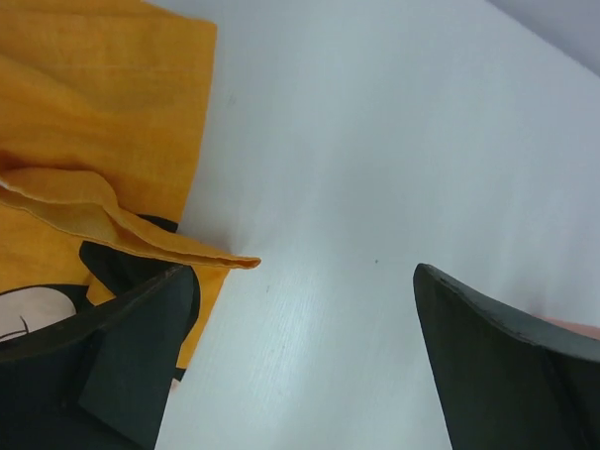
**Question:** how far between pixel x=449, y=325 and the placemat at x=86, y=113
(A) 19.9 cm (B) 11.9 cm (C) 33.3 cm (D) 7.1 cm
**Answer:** C

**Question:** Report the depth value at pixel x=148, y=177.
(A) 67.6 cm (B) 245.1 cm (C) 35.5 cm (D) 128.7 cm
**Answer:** C

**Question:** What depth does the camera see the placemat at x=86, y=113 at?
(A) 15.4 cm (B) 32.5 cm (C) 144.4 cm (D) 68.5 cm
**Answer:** B

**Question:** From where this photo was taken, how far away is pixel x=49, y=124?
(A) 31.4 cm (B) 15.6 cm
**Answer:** A

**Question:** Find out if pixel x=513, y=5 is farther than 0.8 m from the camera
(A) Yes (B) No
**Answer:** B

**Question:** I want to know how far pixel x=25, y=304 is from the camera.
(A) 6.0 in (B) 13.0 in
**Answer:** B

